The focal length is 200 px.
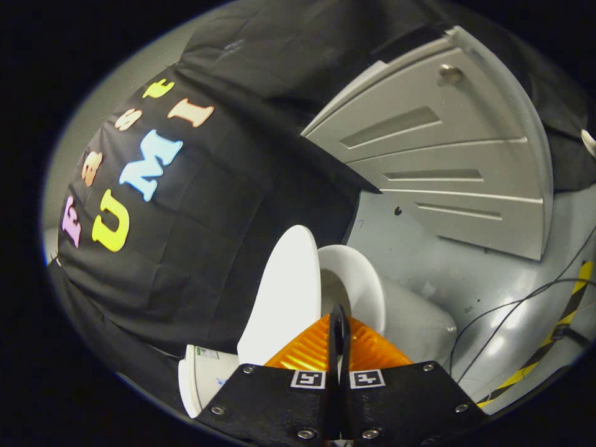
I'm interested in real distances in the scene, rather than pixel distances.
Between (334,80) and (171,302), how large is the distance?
56.43 inches

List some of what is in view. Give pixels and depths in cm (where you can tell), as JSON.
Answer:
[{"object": "lid", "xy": [284, 298]}, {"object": "toilet bowl", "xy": [361, 292], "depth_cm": 22.4}, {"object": "tank", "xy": [206, 375]}]

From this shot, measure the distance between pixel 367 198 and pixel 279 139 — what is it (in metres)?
0.666

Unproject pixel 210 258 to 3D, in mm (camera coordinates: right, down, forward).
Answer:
(-444, 192, 946)

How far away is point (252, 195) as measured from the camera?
1.034m

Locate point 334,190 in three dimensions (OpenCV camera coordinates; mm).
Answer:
(217, -234, 1214)

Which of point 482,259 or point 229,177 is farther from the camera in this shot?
point 229,177

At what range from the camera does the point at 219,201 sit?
0.975m

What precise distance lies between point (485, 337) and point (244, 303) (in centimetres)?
106.2

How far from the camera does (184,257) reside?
2.960 feet

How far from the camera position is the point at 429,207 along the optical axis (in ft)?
1.354

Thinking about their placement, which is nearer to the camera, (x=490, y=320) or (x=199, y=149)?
(x=490, y=320)

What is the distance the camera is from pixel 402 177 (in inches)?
13.97

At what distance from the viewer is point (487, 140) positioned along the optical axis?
12.7 centimetres

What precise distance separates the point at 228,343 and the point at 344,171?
134.9 centimetres

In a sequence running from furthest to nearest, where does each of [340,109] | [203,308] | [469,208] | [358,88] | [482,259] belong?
[203,308], [482,259], [469,208], [340,109], [358,88]

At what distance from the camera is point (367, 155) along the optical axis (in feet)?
1.156

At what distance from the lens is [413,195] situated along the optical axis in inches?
15.63
